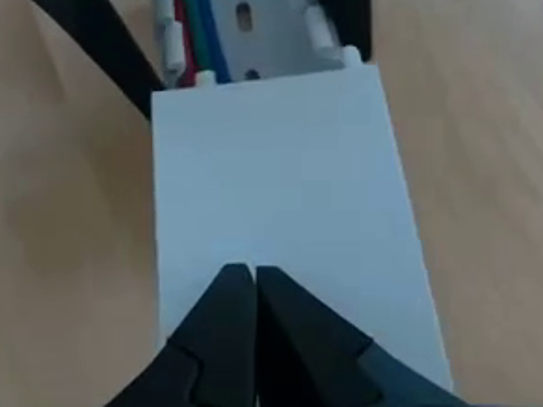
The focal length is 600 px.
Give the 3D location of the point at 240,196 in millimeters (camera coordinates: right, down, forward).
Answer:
(-6, -1, 111)

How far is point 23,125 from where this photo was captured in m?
0.185

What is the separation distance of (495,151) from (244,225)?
0.099 meters

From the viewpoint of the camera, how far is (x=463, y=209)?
0.172 meters

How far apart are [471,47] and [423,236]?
66mm

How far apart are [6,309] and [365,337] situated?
119 millimetres

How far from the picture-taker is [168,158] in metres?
0.115

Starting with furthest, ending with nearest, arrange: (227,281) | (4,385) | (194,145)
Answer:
(4,385) > (194,145) > (227,281)

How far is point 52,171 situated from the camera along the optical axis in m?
0.178

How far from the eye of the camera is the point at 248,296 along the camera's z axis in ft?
0.295

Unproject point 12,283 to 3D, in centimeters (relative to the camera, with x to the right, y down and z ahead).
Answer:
(-7.4, 2.3, 16.3)

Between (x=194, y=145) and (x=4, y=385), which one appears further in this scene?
(x=4, y=385)

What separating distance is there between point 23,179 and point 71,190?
17 mm

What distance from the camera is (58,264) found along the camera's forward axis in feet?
0.543

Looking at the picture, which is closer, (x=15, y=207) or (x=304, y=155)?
(x=304, y=155)

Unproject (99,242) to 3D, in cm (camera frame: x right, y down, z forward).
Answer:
(-5.0, 1.1, 16.8)

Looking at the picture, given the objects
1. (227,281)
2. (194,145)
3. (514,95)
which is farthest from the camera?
(514,95)

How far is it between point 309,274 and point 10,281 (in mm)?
100

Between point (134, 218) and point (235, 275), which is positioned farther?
point (134, 218)

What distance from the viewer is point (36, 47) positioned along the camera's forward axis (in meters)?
0.198

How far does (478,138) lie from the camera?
0.593 feet

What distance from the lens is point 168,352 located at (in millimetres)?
71

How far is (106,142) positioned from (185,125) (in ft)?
0.236
